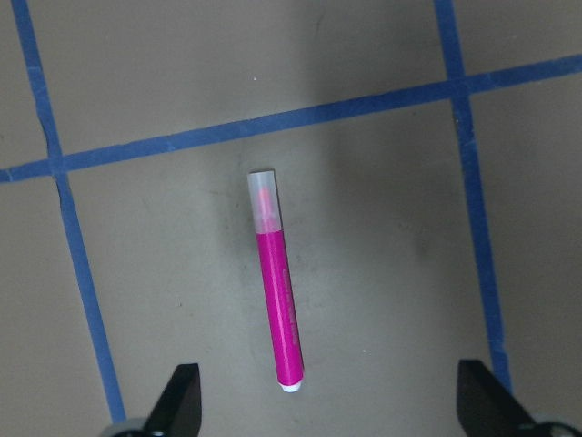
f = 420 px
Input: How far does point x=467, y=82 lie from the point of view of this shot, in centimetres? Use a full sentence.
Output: Measured from the camera, point x=467, y=82 is 23.6 cm away.
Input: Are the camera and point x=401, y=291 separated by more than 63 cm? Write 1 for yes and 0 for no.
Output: 0
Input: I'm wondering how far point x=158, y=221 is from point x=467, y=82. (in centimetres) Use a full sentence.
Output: Point x=467, y=82 and point x=158, y=221 are 19.7 cm apart.
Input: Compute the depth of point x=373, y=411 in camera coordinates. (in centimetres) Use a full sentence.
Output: Point x=373, y=411 sits 26.4 cm from the camera.
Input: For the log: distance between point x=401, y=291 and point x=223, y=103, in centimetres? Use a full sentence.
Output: As the crow flies, point x=401, y=291 to point x=223, y=103 is 15.4 cm.
